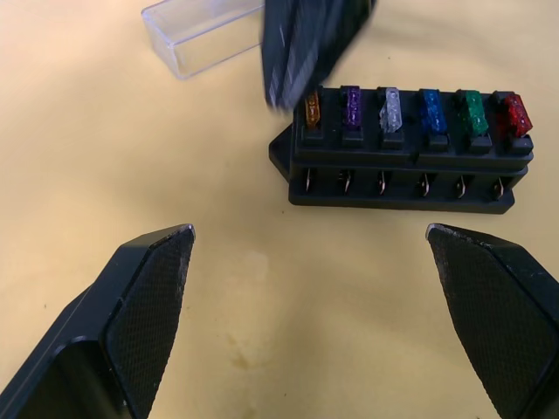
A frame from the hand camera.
closest to cam between the spot at 486,100 and the spot at 323,368?
the spot at 323,368

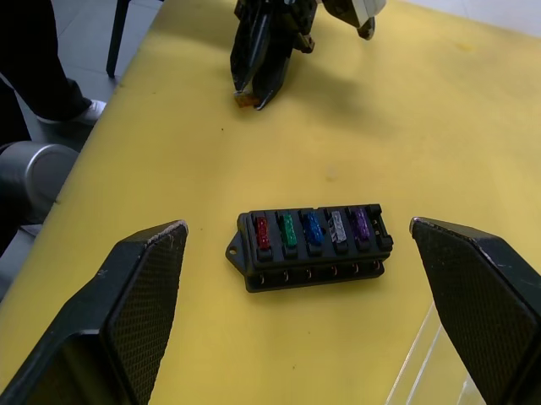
closest to cam between the spot at 201,231 and the spot at 265,260?
the spot at 265,260

